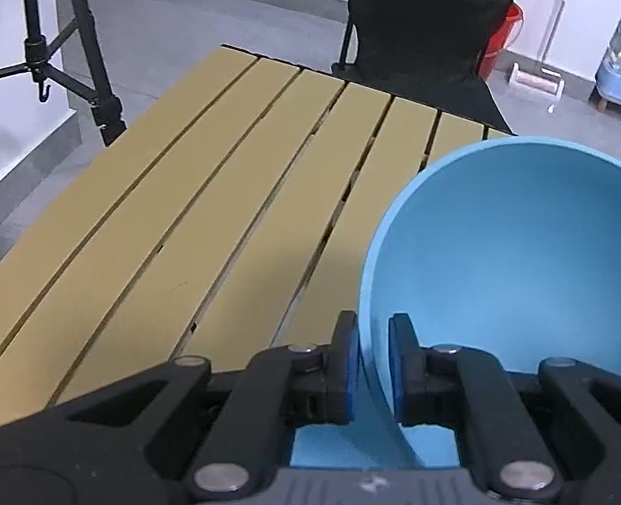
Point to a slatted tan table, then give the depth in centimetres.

(184, 220), 41.3 cm

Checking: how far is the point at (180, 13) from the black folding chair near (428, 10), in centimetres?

114.6 cm

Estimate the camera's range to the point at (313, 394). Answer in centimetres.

9.8 cm

